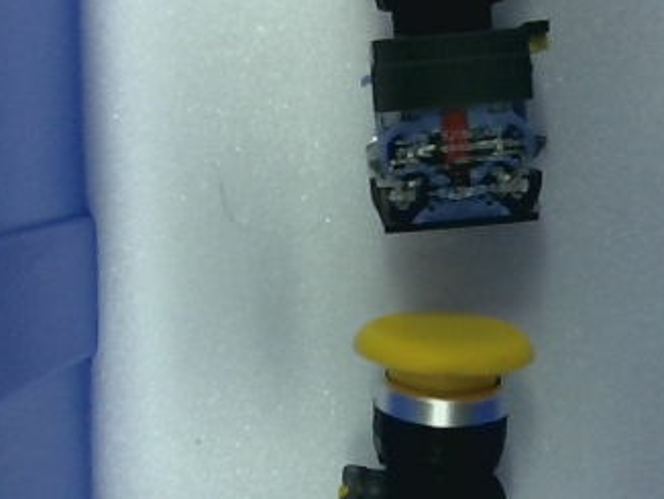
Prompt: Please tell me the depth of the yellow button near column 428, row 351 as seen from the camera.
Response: 19.5 centimeters

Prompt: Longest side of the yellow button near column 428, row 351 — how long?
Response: 3.8 centimeters

